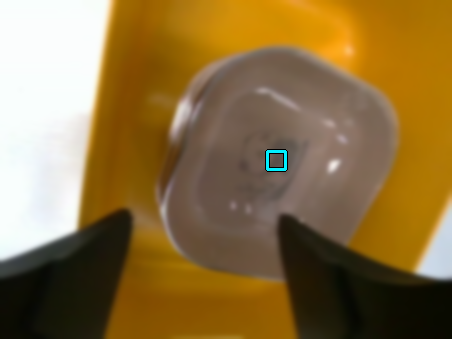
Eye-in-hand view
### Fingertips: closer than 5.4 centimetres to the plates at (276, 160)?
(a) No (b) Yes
a

